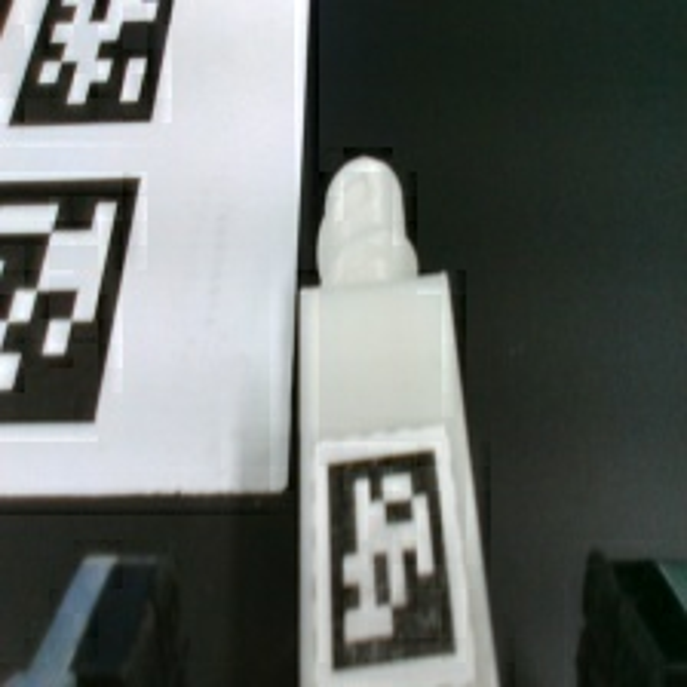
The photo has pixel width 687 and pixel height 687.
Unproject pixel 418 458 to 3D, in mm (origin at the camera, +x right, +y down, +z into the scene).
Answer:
(13, 12, 88)

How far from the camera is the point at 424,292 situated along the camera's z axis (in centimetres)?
10.0

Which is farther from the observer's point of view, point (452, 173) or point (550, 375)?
point (452, 173)

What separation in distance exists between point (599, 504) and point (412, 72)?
0.316 ft

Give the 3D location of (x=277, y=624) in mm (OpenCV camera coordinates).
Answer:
(-16, 35, 106)

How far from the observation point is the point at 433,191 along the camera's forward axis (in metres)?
0.15

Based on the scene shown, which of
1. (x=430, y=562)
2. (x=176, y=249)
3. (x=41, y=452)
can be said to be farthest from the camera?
(x=176, y=249)

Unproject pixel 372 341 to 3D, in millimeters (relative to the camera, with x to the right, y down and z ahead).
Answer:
(5, 0, 97)

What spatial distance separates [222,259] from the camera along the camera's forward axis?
140mm

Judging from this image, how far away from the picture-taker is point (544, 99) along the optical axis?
16.0 cm

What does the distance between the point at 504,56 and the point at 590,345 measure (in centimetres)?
6.8

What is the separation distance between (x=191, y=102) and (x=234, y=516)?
0.09 metres

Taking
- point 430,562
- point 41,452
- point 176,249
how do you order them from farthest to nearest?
1. point 176,249
2. point 41,452
3. point 430,562

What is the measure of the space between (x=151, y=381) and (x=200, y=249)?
27 mm

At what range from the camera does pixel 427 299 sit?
3.93 inches

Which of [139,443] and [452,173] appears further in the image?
[452,173]

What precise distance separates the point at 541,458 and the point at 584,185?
5.7 cm

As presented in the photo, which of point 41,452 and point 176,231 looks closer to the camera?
point 41,452

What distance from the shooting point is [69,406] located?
125 millimetres

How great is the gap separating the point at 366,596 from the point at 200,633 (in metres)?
0.04

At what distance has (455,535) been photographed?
0.08m

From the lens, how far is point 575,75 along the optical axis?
164 mm

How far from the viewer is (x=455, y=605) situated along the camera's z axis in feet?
0.26
